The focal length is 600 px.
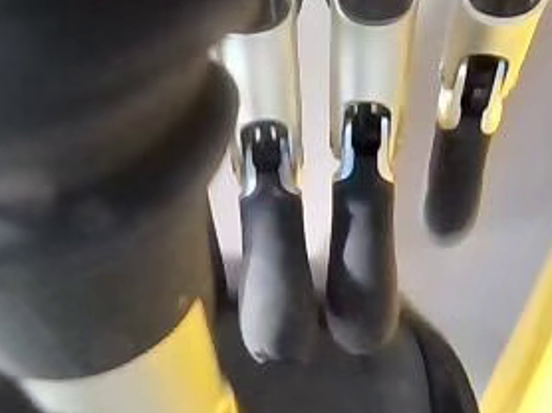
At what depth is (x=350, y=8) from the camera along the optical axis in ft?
0.437

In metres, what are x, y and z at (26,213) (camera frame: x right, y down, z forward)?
(-0.033, 0.001, 0.084)

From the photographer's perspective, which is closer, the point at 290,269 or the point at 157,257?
the point at 157,257

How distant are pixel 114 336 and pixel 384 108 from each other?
7.7 centimetres

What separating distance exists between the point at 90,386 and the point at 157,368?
0.49 inches

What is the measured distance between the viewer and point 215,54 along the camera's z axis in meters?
0.089

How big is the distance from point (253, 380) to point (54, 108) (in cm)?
12.0

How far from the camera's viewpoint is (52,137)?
0.245ft

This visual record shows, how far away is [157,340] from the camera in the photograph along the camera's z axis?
0.112m

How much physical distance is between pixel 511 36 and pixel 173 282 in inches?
3.56

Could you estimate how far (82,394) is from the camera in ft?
0.374

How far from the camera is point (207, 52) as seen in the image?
0.270 ft

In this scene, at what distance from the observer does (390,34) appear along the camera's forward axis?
0.140 metres

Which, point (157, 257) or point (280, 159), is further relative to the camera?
point (280, 159)

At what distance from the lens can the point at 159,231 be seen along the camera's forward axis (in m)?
0.093

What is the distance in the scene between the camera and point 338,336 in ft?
0.531

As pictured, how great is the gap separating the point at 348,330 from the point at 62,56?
0.110 meters

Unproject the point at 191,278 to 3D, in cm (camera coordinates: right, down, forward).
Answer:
(-1.5, 1.3, 10.6)

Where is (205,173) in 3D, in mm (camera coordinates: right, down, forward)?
(-11, -5, 93)
